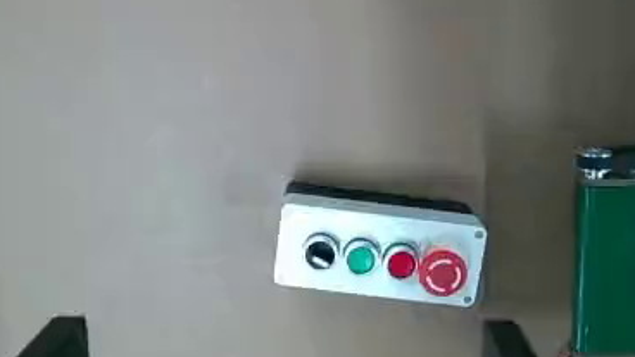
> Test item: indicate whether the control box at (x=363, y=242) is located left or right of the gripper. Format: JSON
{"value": "right"}
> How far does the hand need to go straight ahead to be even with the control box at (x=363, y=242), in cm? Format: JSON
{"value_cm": 38.1}
